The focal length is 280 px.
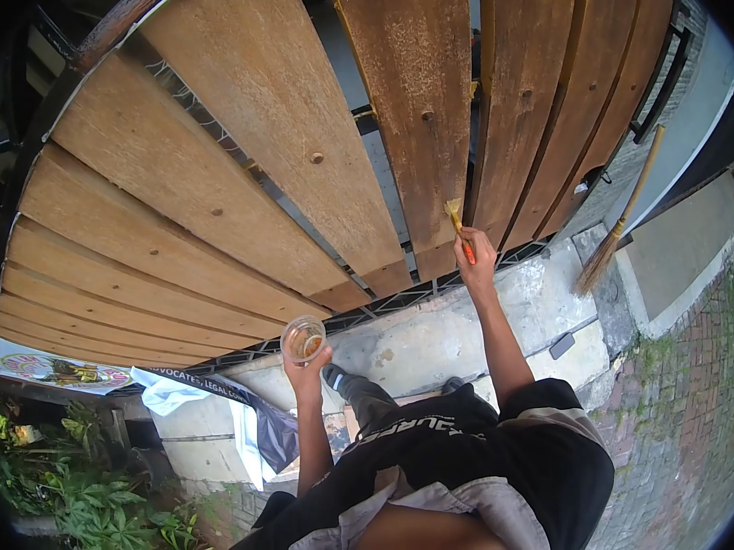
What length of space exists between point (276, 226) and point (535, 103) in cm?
48.7

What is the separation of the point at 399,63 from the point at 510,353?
45.9 cm

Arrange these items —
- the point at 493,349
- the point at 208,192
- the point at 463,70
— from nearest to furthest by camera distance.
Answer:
the point at 463,70, the point at 208,192, the point at 493,349

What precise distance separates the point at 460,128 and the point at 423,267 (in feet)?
1.87

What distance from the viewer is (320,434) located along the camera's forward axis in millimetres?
435

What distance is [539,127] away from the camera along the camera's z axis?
15.50 inches

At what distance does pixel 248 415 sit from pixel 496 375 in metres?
1.55

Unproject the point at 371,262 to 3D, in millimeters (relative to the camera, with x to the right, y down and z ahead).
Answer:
(11, -32, 731)

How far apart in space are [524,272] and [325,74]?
141.6 cm

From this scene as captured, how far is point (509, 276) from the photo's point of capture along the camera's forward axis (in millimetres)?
1349

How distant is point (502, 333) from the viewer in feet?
1.48

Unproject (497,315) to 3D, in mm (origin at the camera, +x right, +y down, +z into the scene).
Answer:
(239, 73, 476)

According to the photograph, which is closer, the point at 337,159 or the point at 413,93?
the point at 413,93

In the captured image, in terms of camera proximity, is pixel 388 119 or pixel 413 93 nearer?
pixel 413 93

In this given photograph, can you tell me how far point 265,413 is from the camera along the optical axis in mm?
1446

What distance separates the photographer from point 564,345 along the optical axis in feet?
4.02

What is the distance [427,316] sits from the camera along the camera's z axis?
4.602 ft

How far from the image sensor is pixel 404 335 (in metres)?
1.42

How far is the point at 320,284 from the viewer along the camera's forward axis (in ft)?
2.50

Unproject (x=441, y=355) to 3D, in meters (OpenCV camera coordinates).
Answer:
(0.377, 0.407, 1.346)

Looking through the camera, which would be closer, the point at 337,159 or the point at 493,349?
the point at 337,159

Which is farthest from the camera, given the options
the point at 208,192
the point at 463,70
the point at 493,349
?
the point at 493,349

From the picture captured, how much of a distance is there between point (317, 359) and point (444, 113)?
1.460 ft
